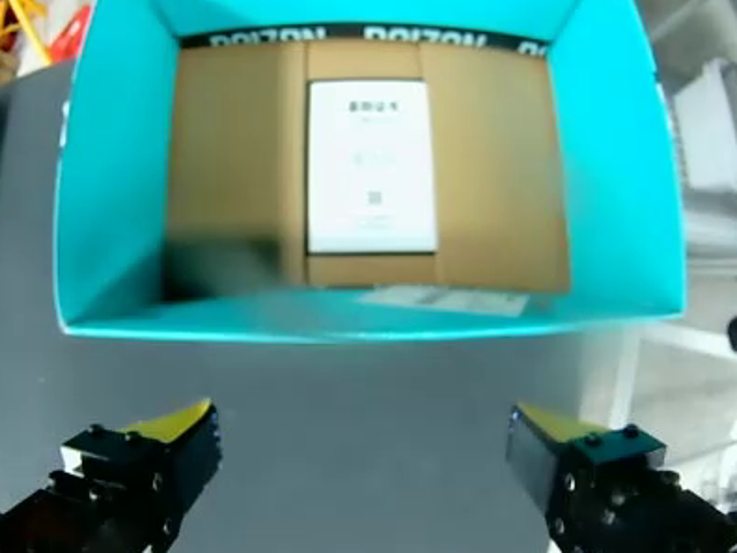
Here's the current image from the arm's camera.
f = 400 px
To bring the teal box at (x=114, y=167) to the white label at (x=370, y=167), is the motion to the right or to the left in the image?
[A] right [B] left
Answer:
A
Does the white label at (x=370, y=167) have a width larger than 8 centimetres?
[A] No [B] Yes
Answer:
B
